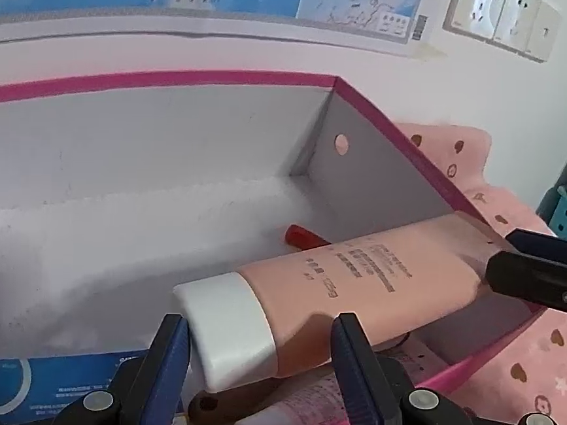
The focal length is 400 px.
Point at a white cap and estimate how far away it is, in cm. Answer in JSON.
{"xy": [233, 343], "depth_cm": 11.5}
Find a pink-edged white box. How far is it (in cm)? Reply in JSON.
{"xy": [65, 204], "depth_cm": 29.2}
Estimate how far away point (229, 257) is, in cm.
29.1
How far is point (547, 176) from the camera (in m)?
0.703
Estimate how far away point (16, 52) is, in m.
0.231
